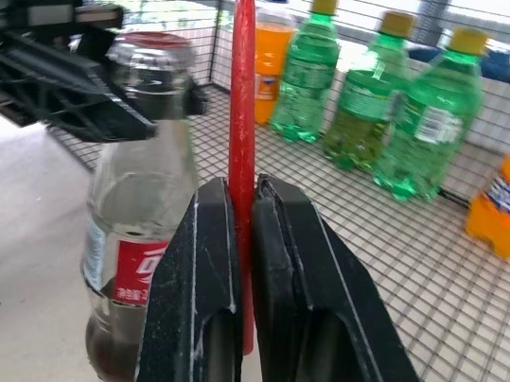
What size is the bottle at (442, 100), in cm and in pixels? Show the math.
True span ≈ 15.8 cm
Opposite edges: (395, 196), (477, 30)
Span in pixels = √((477 - 395)² + (196 - 30)²) = 185 px
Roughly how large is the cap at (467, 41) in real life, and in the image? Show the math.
True span ≈ 2.0 cm
Opposite edges: (464, 53), (471, 28)
Span in pixels = √((471 - 464)² + (53 - 28)²) = 26 px
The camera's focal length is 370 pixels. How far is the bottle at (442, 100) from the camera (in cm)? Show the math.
Depth = focal length × true span / span in pixels = 370 × 15.8 / 185 = 31.6 cm
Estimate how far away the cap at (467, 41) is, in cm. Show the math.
Depth = focal length × true span / span in pixels = 370 × 2.0 / 26 = 28.5 cm
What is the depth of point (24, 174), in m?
0.348
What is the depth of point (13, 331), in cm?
21.8
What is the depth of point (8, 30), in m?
0.147
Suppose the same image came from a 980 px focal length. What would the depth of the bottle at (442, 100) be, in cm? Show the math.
Depth = focal length × true span / span in pixels = 980 × 15.8 / 185 = 83.7 cm
